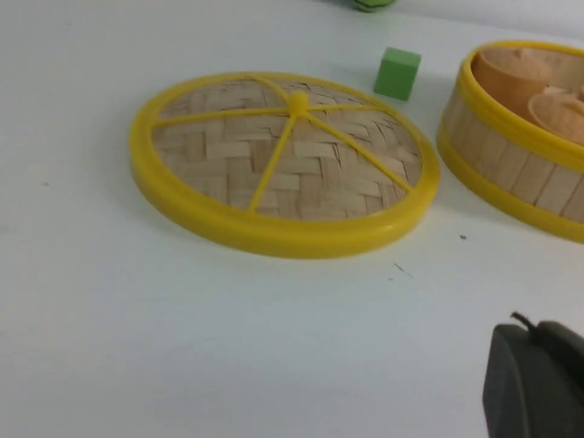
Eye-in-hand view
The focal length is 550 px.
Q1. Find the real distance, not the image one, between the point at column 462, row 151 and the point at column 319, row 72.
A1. approximately 18.8 cm

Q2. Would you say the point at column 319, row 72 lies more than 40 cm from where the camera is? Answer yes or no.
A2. yes

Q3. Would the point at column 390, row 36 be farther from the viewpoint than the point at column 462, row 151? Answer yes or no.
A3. yes

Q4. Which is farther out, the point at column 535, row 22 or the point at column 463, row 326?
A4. the point at column 535, row 22

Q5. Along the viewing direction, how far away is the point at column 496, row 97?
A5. approximately 44.2 cm

